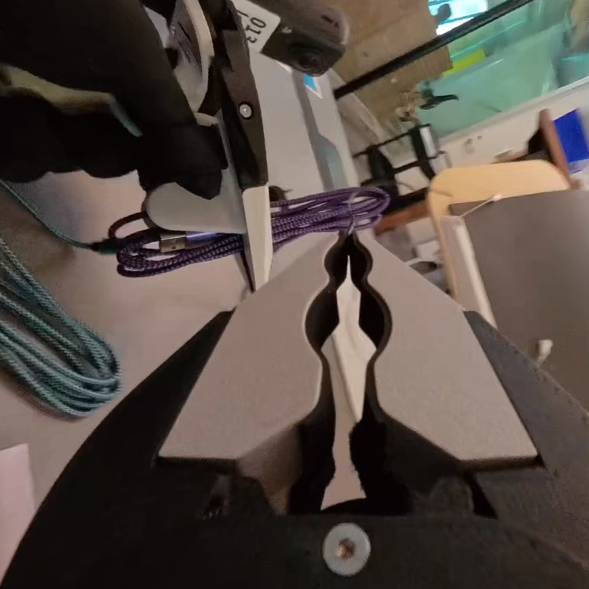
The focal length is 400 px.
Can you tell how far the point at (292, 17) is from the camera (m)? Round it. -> 0.22
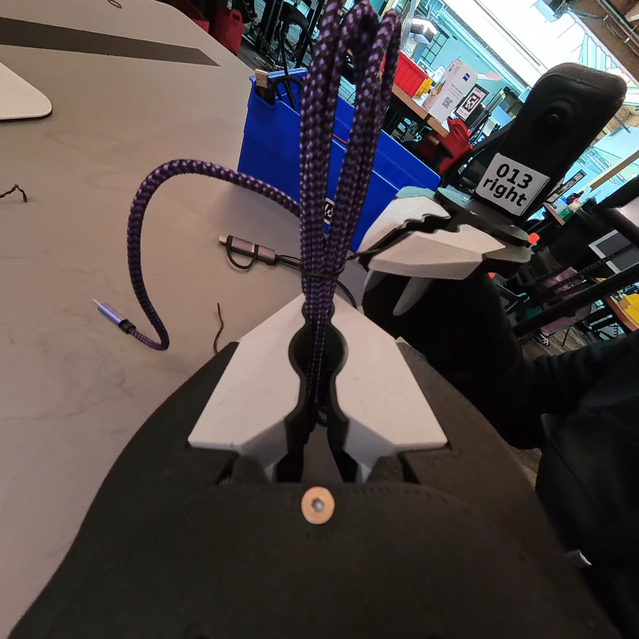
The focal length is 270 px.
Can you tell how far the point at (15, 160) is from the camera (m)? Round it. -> 0.21
